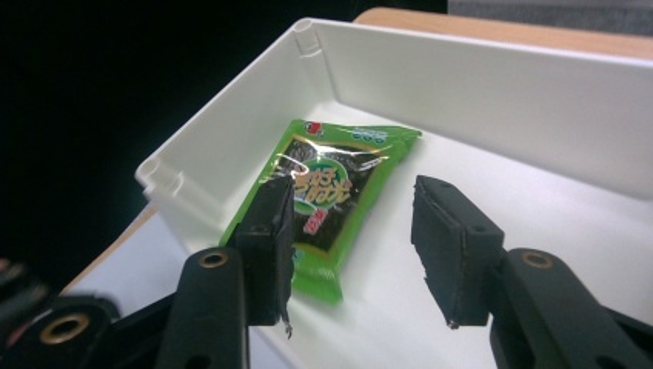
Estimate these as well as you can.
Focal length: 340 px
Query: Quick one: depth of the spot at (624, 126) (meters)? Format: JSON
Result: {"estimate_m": 0.175}
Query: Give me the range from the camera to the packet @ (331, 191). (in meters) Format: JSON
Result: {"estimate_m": 0.246}
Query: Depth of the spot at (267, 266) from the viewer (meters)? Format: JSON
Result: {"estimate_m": 0.074}
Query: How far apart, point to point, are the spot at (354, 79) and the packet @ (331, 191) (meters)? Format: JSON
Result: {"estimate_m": 0.114}
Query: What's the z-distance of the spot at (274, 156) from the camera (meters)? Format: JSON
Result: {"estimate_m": 0.285}
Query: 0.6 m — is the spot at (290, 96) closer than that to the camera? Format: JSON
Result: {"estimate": true}
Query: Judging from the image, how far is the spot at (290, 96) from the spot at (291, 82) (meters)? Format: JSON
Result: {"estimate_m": 0.012}
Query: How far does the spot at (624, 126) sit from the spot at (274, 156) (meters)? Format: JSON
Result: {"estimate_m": 0.229}
